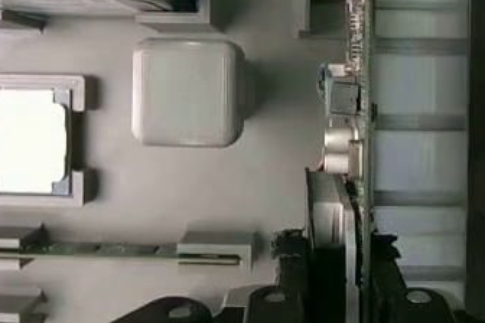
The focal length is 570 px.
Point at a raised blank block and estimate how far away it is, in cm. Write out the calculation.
Position in the image: (189, 92)
Opposite edges: (194, 35), (194, 147)
Apparent span = 147 - 35 = 112 px
True span ~ 3.0 cm
Distance = focal length * true span / apparent span = 570 * 3.0 / 112 = 15.3 cm
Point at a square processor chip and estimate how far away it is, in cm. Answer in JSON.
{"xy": [24, 138], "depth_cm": 27.8}
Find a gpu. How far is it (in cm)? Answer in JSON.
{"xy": [350, 95], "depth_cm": 14.8}
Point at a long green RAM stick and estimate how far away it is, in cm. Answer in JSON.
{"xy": [103, 247], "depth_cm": 28.3}
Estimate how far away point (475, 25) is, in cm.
27.7
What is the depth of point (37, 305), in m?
0.291
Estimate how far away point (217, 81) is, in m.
0.150
